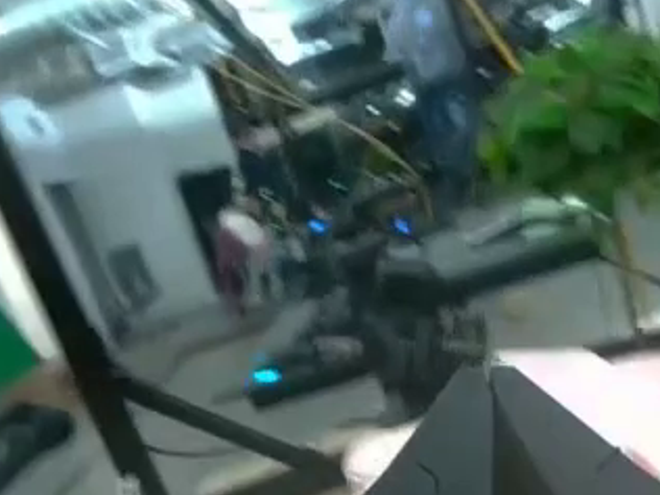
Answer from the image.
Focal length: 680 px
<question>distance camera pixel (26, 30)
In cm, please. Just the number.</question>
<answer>517.4</answer>
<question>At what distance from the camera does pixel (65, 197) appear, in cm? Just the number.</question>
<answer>531.0</answer>
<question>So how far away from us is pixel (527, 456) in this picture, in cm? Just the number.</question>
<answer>7.4</answer>
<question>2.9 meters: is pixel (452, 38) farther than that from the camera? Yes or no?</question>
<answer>No.</answer>
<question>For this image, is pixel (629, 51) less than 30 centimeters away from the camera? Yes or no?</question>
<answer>No.</answer>
